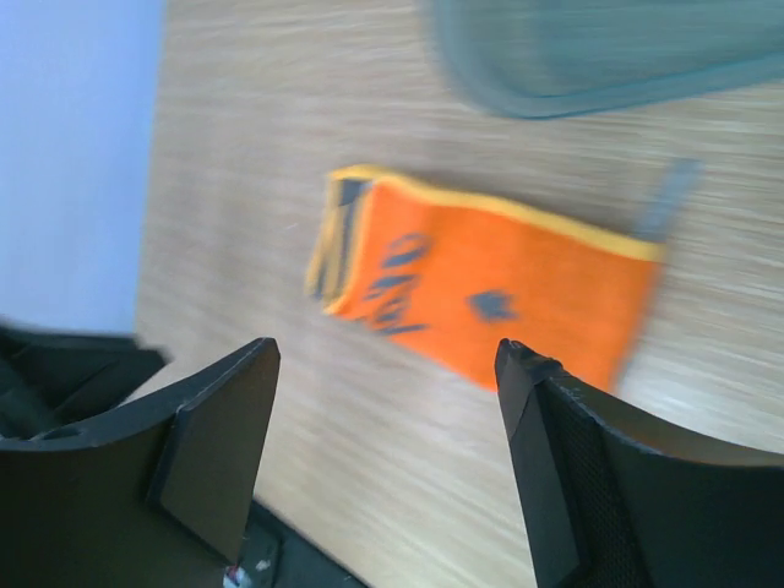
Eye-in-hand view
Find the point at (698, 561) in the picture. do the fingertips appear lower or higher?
higher

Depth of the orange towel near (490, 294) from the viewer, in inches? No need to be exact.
14

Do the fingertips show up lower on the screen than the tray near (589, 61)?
yes

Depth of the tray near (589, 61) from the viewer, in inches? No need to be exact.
12

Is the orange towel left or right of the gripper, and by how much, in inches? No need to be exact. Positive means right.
3

